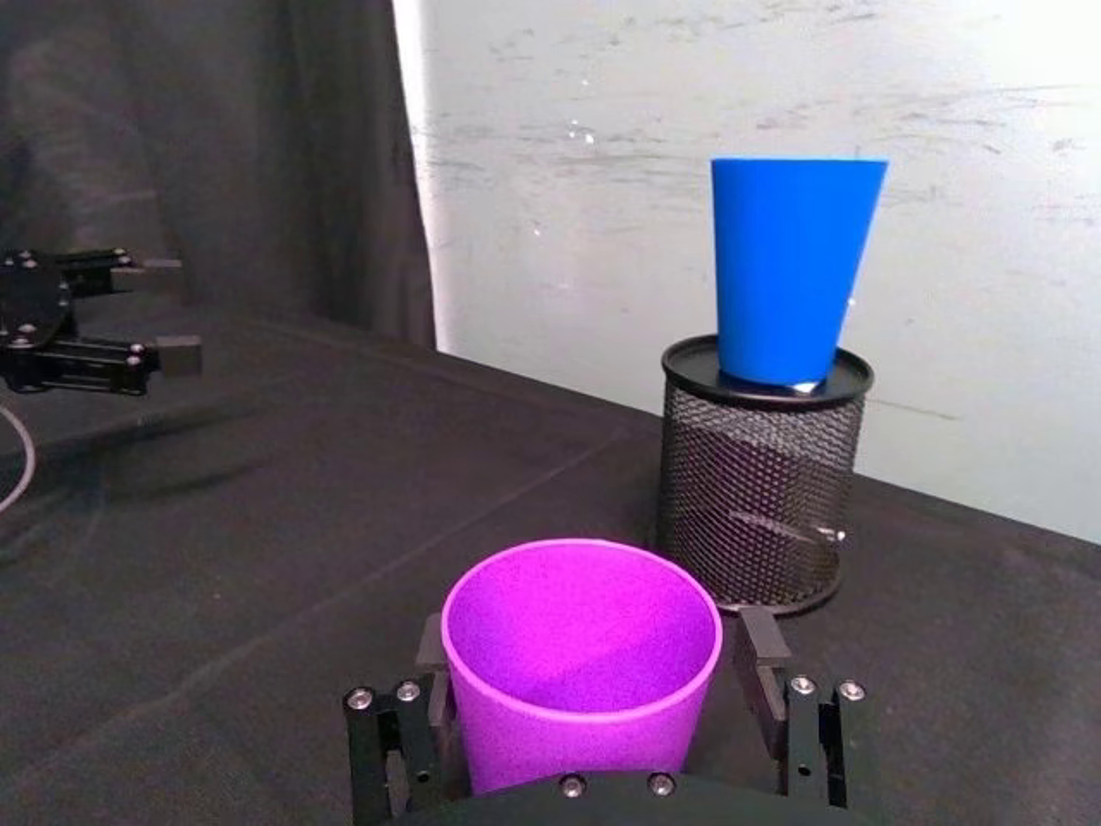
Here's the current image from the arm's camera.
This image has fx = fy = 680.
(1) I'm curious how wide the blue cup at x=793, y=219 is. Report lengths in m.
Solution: 0.049 m
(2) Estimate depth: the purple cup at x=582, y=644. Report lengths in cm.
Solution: 16.8 cm
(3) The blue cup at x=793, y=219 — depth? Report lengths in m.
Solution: 0.233 m
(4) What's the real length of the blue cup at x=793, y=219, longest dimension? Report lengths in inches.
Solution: 3.3 in
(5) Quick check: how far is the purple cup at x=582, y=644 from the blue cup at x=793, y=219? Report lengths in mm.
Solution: 160 mm
